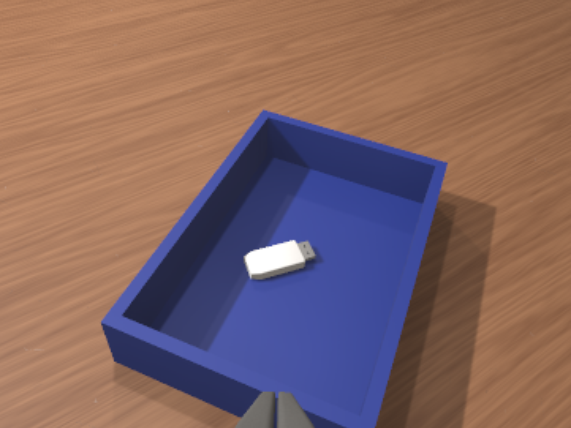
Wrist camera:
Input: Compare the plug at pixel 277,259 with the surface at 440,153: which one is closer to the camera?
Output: the plug at pixel 277,259
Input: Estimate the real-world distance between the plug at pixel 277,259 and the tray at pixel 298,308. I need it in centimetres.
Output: 3.6 centimetres
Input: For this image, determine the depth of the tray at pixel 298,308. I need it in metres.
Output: 0.336 metres
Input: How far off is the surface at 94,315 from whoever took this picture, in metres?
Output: 0.329 metres
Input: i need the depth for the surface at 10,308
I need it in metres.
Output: 0.328 metres
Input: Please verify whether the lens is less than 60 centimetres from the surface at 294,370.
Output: yes
